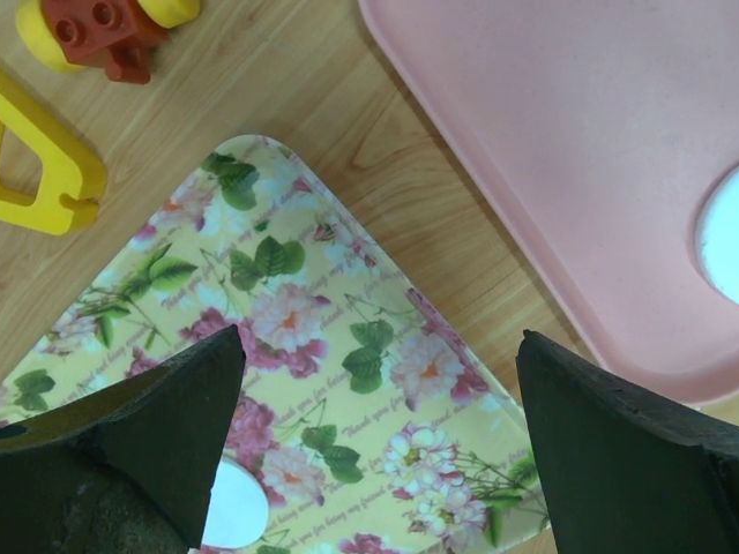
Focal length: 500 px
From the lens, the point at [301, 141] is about 203 millimeters away.
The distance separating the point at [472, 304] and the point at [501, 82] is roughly 87 millimeters.
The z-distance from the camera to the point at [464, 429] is 224 millimeters.
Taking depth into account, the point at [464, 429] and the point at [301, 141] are 144 millimeters apart.
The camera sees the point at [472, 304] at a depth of 209 millimeters.
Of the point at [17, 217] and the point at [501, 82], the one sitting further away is the point at [17, 217].
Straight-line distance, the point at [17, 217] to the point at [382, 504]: 212 millimeters.
